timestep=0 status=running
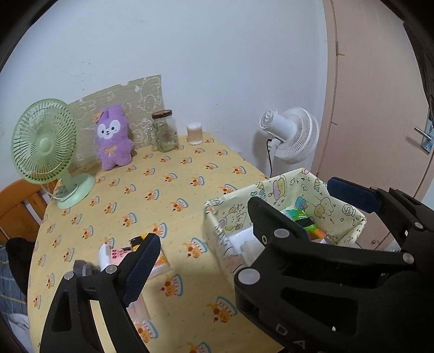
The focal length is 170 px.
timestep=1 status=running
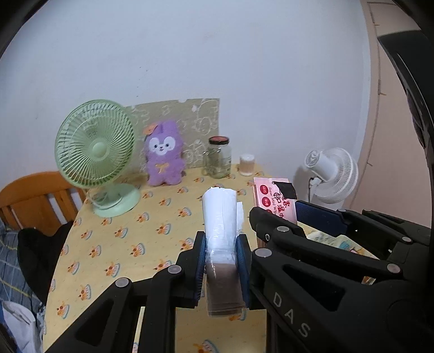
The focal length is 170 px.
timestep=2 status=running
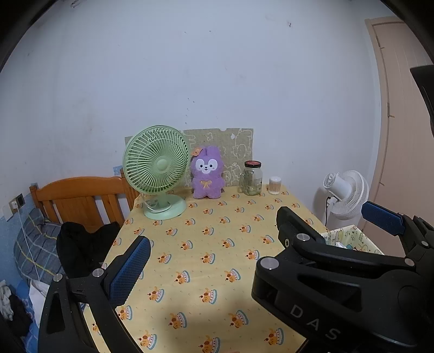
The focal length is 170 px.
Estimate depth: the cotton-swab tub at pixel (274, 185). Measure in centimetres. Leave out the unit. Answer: 72.2
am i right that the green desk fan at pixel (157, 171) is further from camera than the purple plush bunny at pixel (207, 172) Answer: No.
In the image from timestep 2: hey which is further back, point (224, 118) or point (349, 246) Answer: point (224, 118)
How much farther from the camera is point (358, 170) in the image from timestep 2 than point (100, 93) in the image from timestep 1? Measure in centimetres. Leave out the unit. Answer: 42.3
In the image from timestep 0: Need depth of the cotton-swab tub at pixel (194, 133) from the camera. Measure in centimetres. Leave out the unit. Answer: 57.8
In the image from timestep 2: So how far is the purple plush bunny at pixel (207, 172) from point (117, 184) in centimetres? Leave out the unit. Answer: 45.1
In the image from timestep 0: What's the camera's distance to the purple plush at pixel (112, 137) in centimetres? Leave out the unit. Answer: 45.7
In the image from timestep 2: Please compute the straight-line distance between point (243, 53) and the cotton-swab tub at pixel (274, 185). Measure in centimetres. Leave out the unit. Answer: 63.3
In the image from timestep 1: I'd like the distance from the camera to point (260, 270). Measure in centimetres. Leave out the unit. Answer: 6.0
